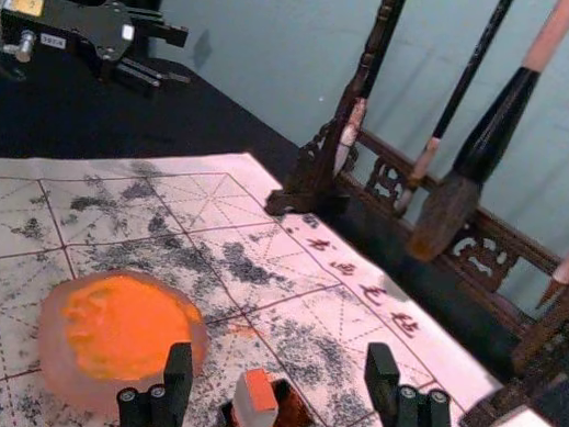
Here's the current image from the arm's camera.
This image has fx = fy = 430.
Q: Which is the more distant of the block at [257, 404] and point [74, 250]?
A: Point [74, 250].
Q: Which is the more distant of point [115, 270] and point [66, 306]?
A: Point [115, 270].
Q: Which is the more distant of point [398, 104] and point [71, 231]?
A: Point [398, 104].
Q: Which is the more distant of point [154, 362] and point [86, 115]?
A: Point [86, 115].
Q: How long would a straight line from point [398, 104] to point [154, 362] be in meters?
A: Roughly 0.397 meters in a straight line.
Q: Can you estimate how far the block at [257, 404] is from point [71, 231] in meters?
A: approx 0.235 meters
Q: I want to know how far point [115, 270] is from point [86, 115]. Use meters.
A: 0.309 meters or so.
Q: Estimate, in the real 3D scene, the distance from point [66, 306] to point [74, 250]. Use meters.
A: Just about 0.073 meters.
